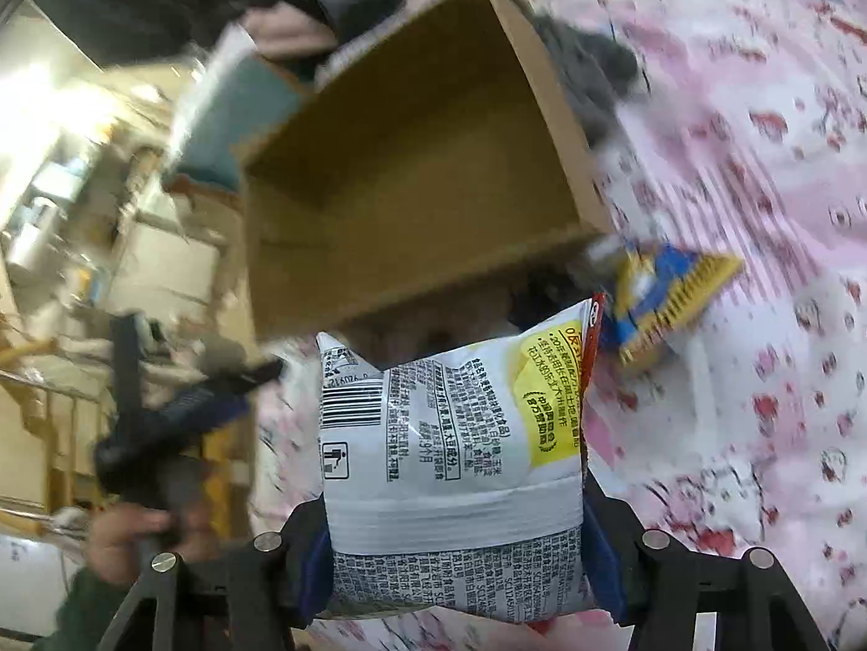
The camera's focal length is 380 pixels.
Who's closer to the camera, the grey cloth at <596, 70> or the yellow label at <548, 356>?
The yellow label.
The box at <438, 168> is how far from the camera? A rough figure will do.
29 centimeters.
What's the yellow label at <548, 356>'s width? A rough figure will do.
2 centimeters.
